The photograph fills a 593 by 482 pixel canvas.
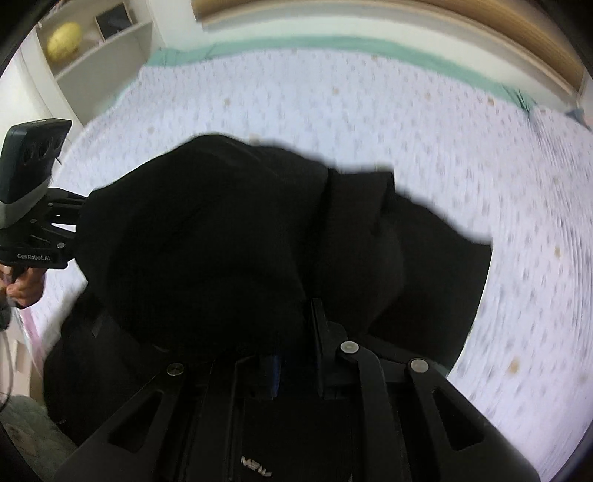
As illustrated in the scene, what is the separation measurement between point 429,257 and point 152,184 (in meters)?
0.212

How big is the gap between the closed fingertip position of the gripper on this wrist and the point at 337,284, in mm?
28

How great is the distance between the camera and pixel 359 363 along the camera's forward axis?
0.225ft

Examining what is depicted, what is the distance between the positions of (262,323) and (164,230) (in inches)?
2.93

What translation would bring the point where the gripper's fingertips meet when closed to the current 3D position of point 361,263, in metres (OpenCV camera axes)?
(0.040, -0.028, 0.010)

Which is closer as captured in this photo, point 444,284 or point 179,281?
point 179,281

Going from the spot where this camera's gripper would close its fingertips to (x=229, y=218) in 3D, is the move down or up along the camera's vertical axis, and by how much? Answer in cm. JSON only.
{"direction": "up", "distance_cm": 5.2}

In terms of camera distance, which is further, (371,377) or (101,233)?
(101,233)

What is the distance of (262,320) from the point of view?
105mm

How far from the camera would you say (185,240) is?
109mm

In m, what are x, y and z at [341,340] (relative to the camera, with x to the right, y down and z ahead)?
(0.018, 0.037, 0.086)

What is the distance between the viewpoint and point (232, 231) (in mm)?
110

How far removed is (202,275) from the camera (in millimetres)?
108

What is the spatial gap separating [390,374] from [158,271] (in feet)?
0.403

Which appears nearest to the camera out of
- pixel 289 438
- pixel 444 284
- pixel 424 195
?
pixel 289 438

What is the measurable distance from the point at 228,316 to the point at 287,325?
0.030m

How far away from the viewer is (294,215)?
135mm

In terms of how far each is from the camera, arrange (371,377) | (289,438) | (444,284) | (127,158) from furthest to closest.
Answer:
(127,158)
(444,284)
(289,438)
(371,377)

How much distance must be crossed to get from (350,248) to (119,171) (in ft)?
1.940

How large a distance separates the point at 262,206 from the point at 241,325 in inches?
2.47

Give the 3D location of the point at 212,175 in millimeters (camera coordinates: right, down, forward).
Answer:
(-47, -42, 117)

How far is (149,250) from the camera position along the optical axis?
0.112 metres

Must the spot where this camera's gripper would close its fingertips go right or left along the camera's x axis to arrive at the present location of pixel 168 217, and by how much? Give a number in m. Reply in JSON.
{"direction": "left", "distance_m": 0.072}

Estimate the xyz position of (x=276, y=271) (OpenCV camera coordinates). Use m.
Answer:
(-0.010, 0.011, 0.111)

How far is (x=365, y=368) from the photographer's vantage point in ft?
0.216

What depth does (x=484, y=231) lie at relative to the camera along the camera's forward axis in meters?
0.224

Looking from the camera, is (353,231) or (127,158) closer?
(353,231)
